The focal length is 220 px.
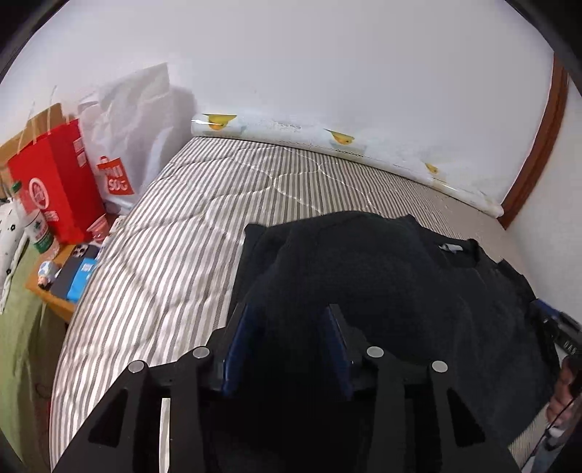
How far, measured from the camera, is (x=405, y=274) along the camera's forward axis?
0.202 metres

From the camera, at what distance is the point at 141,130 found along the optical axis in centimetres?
28.7

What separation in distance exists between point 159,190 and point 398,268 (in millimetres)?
296

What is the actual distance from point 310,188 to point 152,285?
237 mm

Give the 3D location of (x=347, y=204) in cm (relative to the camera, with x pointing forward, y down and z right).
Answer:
(29.9, -6.4, 8.3)

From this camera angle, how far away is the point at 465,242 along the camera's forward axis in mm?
283

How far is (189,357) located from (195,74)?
469 millimetres

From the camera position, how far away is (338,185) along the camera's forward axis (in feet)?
1.079

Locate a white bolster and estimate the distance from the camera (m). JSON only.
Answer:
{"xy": [346, 149], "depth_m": 0.389}

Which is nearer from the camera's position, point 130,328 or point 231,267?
point 130,328

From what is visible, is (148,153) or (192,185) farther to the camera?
(148,153)

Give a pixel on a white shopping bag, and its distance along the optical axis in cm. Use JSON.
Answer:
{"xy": [127, 127], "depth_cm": 26.4}

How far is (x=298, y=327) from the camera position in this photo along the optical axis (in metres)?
0.149

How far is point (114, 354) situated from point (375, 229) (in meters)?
0.283

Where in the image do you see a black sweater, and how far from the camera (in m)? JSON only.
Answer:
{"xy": [382, 277], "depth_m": 0.194}

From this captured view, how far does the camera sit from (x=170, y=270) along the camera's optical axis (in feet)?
0.592

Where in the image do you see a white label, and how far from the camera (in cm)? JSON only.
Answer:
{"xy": [451, 248], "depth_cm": 26.3}

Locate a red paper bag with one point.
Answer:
[55, 182]

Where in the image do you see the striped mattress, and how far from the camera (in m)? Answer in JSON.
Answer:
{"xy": [175, 262], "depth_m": 0.187}

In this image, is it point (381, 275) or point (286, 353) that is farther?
point (381, 275)

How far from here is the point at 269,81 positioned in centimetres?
32.9

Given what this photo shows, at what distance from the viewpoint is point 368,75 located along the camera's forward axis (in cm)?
30.9

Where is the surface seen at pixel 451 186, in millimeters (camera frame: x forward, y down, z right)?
(432, -161, 410)
